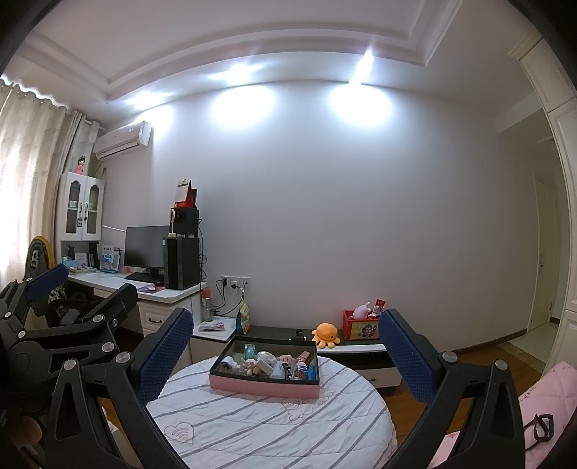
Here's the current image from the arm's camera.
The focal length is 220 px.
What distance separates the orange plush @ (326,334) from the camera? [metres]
Approximately 1.34 m.

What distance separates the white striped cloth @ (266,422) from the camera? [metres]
Approximately 0.36 m.

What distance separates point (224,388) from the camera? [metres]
Approximately 0.47 m.

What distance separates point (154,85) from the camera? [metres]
Approximately 1.44 m.

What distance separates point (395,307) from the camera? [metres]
Approximately 1.59 m.

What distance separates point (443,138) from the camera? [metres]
Approximately 1.51 m.

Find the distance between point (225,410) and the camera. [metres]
Approximately 0.39 m.

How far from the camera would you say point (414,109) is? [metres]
Approximately 1.53 m.

